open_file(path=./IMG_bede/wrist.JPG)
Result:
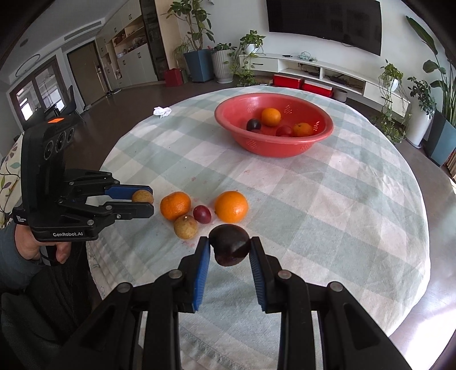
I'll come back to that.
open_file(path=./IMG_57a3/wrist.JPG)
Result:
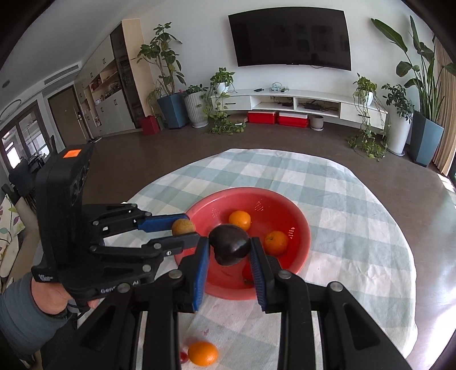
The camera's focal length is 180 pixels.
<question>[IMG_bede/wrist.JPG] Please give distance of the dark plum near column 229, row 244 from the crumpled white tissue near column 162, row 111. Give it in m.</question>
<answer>Around 0.423 meters.</answer>
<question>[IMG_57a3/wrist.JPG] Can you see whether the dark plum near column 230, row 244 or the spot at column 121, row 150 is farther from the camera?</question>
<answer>The more distant is the spot at column 121, row 150.</answer>
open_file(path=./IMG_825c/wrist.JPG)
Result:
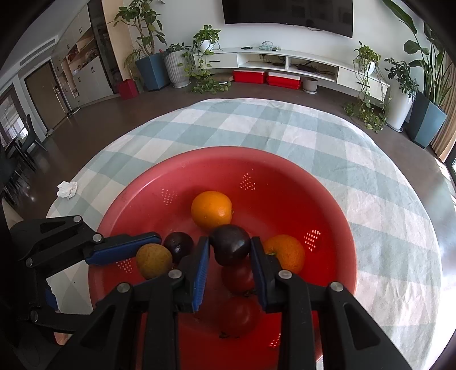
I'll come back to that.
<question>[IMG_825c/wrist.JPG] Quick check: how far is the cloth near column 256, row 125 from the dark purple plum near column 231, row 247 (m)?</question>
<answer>They're about 0.232 meters apart.</answer>
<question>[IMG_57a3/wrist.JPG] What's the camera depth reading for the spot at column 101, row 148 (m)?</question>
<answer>It's about 3.054 meters away.</answer>
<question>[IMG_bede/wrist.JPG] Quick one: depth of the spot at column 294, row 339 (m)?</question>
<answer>The depth is 0.041 meters.</answer>
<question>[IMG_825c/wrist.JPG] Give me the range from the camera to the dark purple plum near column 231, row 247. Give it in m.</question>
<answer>Its depth is about 0.110 meters.</answer>
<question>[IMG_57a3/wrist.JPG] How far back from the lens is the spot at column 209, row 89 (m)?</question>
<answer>Estimated at 2.056 meters.</answer>
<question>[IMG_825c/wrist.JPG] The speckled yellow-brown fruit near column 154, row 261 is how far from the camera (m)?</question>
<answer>Maybe 0.100 meters.</answer>
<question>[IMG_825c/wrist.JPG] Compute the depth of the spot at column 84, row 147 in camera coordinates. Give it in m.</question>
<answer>Depth: 1.440 meters.</answer>
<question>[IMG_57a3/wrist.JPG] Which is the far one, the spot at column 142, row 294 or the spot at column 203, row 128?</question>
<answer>The spot at column 203, row 128 is further.</answer>
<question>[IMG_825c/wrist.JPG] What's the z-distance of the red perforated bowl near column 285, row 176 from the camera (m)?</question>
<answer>Somewhere near 0.140 meters.</answer>
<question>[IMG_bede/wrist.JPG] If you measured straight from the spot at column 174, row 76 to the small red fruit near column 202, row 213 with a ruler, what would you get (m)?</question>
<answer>Looks like 2.969 meters.</answer>
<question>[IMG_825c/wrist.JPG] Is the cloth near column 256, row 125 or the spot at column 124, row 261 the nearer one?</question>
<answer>The spot at column 124, row 261.</answer>
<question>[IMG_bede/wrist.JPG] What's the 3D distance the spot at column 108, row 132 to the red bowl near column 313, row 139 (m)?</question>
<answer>My estimate is 2.412 meters.</answer>
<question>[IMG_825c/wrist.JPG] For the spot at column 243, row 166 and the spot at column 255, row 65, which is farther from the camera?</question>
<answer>The farther one is the spot at column 255, row 65.</answer>
